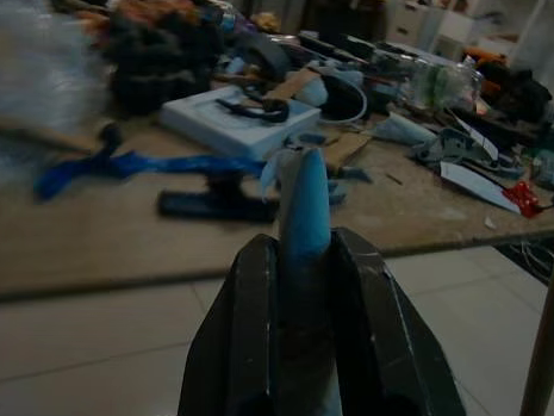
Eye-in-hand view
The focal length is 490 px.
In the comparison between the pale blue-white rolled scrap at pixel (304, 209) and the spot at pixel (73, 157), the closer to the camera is the pale blue-white rolled scrap at pixel (304, 209).
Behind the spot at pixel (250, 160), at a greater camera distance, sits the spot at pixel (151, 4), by 157 millimeters.
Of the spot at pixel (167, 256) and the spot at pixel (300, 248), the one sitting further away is the spot at pixel (167, 256).
